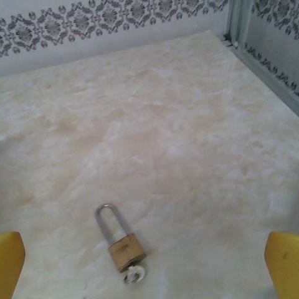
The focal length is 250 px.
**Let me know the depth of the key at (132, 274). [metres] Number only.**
0.231

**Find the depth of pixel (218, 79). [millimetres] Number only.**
435

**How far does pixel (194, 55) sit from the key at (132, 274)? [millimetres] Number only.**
422

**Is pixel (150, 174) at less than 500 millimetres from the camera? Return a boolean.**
True

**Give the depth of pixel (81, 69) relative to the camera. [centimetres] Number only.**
50.8

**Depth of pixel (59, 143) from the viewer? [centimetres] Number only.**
36.4

